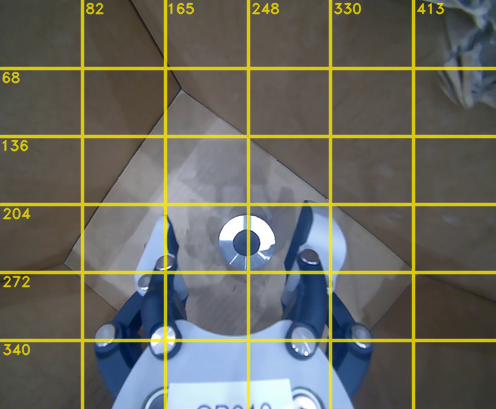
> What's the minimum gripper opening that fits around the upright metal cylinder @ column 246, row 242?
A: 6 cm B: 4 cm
B
